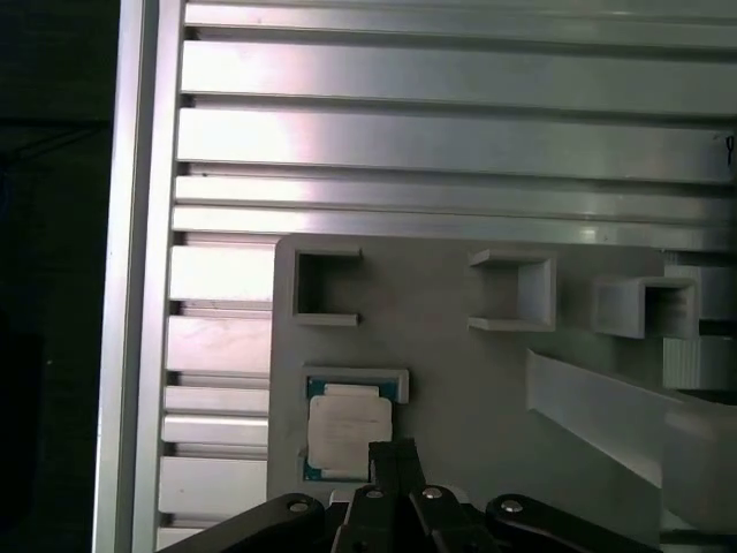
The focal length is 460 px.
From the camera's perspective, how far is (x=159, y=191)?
0.261 meters

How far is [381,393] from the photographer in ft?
0.789

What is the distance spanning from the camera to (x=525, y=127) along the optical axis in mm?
263

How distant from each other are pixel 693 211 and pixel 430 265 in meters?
0.158

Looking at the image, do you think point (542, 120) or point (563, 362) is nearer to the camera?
point (563, 362)

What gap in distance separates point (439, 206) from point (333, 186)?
62 millimetres

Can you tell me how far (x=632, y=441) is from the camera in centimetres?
15.5

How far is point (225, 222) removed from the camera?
262 millimetres

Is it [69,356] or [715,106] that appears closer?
[715,106]

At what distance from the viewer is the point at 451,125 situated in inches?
10.35

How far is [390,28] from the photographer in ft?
0.868

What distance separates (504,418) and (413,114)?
7.08 inches

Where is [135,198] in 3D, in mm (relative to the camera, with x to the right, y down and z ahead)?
(-132, -47, 260)

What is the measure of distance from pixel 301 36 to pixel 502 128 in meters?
0.129

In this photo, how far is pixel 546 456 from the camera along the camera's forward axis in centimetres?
25.2

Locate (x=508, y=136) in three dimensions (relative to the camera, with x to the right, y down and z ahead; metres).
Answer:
(0.082, -0.084, 0.263)

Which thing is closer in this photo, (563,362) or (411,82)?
(563,362)
